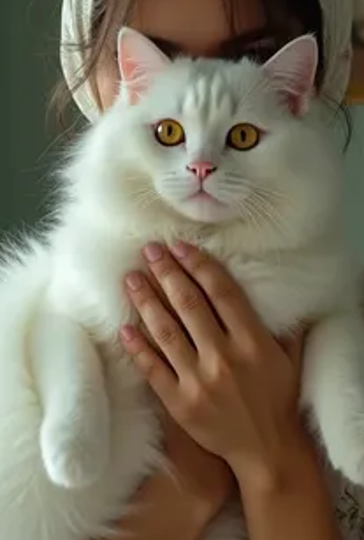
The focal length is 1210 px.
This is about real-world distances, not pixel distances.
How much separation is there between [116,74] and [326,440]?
0.37 m

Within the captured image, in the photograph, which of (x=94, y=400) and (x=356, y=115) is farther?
(x=356, y=115)

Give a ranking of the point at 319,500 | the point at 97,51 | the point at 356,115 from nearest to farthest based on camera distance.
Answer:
1. the point at 319,500
2. the point at 97,51
3. the point at 356,115

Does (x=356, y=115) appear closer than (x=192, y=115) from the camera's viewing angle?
No

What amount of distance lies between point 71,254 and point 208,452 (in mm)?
199

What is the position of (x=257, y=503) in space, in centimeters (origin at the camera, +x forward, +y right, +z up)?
(89, 6, -17)

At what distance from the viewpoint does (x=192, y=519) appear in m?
0.91

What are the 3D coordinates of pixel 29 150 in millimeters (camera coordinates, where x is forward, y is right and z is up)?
(3136, -392, 306)

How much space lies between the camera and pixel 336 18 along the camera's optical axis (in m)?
1.06

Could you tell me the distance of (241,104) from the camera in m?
0.94

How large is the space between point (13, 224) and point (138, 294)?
2.24 metres

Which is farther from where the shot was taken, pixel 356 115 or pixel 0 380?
pixel 356 115

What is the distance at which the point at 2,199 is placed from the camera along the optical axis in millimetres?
3117

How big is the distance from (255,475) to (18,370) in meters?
0.22

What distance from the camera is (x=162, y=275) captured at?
3.08 ft

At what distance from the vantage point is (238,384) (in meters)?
0.90

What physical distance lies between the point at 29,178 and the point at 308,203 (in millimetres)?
2223

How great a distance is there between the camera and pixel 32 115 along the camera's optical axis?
3131 millimetres

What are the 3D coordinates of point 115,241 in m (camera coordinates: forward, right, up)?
(0.99, -0.05, 0.02)

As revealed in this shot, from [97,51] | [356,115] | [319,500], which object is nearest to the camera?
[319,500]

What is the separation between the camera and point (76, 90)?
3.66ft

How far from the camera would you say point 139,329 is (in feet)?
3.14

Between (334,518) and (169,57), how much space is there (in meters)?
0.39
